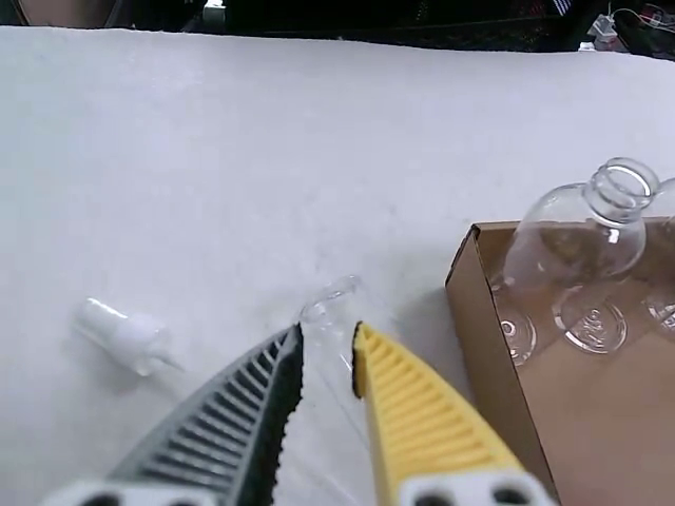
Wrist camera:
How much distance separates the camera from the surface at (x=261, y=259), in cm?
25.2 cm
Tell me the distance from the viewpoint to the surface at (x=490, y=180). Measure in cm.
29.7 cm
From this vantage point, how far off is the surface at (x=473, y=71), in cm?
35.9 cm
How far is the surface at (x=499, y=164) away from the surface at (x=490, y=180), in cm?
1.6 cm
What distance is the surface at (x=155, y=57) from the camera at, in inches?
13.5 in
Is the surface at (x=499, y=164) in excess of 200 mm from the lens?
yes
